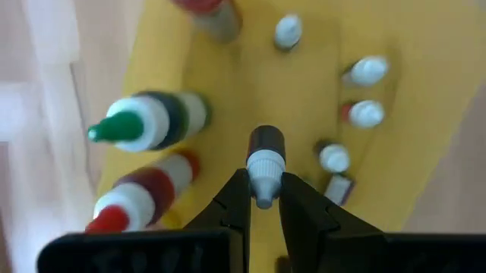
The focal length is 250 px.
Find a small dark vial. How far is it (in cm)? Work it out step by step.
Location: (265, 144)
Edges: (249, 143), (284, 141)
Apparent size = √((284 - 249)² + (143 - 141)²) = 35 px
Physical size ≈ 1.7 cm
Distance = focal length · physical size / apparent size = 250 · 1.7 / 35 = 12.1 cm
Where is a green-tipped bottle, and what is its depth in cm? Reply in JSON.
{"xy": [148, 120], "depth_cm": 11.7}
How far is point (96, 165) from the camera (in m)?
0.232
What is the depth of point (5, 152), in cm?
23.9
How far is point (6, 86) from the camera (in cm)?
22.8
